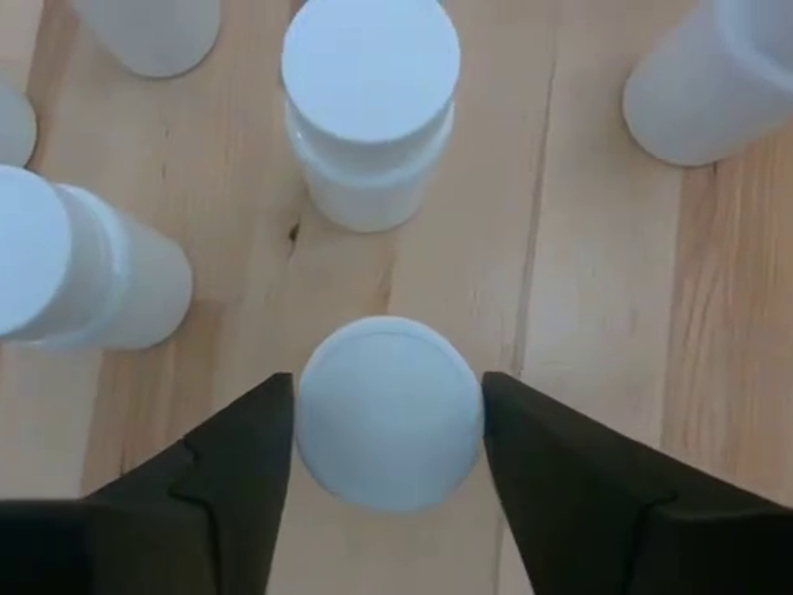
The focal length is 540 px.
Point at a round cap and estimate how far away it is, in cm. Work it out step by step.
Position in the image: (389, 412)
Opposite edges: (389, 318), (389, 509)
Apparent span = 509 − 318 = 191 px
Actual span ≈ 3.5 cm
Depth = focal length × actual span ÷ apparent span = 540 × 3.5 ÷ 191 = 9.9 cm
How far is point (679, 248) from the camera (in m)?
0.17
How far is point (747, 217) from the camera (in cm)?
16.7
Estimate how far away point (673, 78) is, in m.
0.14
